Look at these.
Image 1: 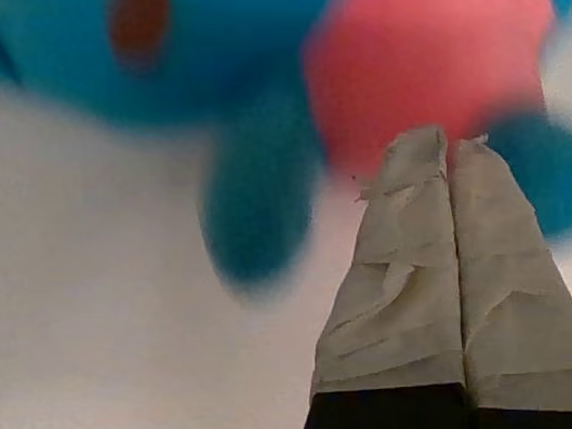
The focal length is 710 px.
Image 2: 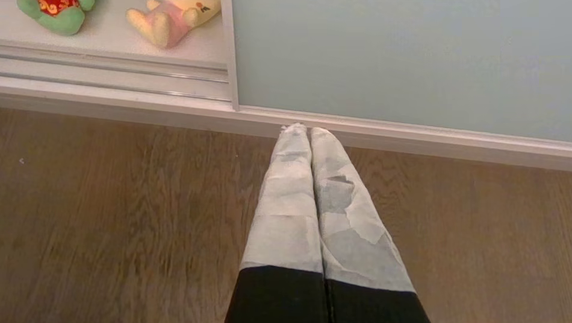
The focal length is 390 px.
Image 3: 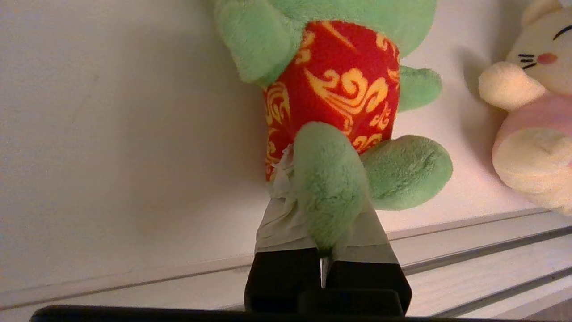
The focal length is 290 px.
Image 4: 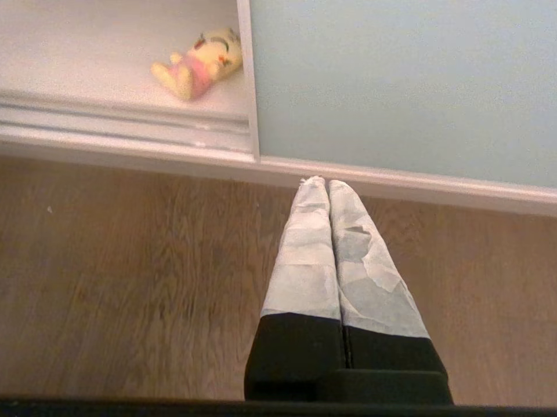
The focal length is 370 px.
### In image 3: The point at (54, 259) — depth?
12.5 centimetres.

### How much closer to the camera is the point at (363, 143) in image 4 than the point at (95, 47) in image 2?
10.1 centimetres.

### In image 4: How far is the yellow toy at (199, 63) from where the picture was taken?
68.9 centimetres.

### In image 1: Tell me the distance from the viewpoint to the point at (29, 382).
20.4 centimetres.

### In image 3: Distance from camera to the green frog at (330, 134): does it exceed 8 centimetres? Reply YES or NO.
YES.

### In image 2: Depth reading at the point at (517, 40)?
49.7 centimetres.

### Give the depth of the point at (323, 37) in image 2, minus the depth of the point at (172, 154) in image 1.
29.7 centimetres.

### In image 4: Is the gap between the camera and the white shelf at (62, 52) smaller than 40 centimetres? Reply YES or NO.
NO.

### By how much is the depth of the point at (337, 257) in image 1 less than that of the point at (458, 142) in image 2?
50.2 centimetres.

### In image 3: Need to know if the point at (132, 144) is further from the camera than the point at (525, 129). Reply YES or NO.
NO.

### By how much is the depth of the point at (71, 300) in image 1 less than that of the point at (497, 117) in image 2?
44.2 centimetres.

